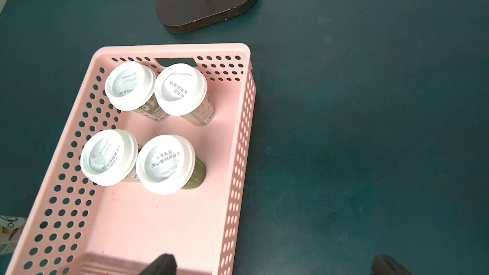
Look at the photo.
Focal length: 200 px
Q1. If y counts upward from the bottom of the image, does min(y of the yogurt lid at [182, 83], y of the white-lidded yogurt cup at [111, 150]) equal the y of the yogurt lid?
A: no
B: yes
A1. A

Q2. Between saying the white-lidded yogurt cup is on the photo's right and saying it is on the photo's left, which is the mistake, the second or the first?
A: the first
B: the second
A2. A

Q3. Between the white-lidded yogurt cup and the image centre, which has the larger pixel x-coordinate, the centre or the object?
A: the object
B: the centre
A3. B

